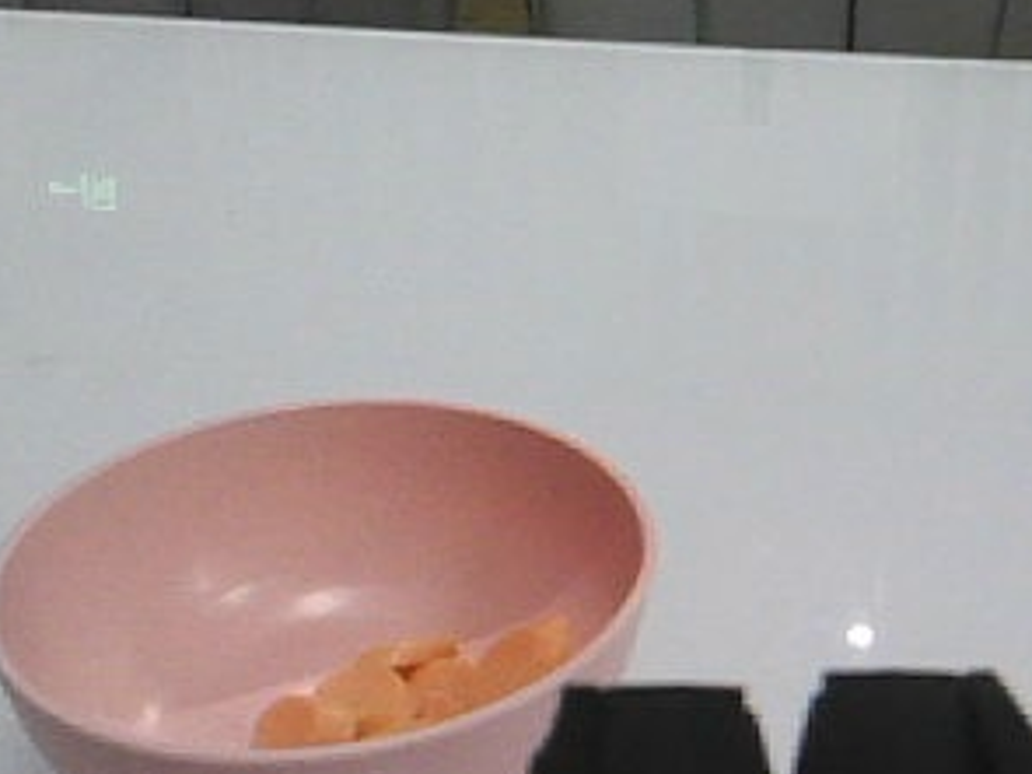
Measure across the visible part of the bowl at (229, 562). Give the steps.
True size ≈ 13.0 cm
Edge pixels: (35, 742), (645, 517)
Size in pixels = √((645 − 35)² + (742 − 517)²) = 650 px
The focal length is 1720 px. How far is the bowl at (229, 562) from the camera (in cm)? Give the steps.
Distance from the camera = focal length × true size / size in pixels = 1720 × 13.0 / 650 = 34.4 cm
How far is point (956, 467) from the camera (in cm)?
51.7
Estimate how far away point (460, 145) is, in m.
0.762
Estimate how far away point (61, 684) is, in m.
0.342
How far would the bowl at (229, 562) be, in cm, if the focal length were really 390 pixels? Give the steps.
Distance from the camera = focal length × true size / size in pixels = 390 × 13.0 / 650 = 7.8 cm
